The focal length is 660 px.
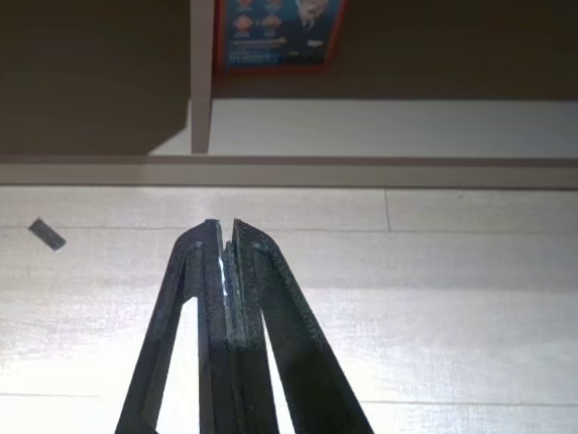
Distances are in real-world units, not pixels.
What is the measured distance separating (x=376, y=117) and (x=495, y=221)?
18.9 centimetres

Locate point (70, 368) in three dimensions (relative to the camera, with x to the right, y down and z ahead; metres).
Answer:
(-0.236, 0.164, 0.672)

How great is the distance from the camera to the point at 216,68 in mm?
751

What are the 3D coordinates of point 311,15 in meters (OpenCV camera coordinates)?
(0.018, -0.204, 0.704)

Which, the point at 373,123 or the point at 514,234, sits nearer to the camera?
the point at 373,123

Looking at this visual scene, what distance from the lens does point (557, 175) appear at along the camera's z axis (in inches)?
31.62

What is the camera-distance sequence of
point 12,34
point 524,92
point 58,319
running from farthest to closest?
1. point 524,92
2. point 12,34
3. point 58,319

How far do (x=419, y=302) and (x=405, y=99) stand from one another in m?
0.226

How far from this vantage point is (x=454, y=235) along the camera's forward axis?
2.631 feet

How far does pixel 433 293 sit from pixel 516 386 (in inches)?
5.04

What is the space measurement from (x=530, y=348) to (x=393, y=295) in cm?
15.2

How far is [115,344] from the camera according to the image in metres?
0.691

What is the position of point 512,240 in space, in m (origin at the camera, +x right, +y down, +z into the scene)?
(0.249, 0.030, 0.808)

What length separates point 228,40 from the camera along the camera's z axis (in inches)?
28.29

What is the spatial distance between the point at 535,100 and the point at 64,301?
56.9cm

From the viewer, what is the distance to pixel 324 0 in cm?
68.8

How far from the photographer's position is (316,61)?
0.762 meters

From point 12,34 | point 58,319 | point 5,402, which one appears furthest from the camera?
point 12,34

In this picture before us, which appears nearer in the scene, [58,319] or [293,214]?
[58,319]

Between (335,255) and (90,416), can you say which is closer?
(90,416)

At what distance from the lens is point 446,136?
0.766 meters

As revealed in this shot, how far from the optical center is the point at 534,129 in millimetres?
783

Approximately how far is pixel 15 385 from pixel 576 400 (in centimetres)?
59.4
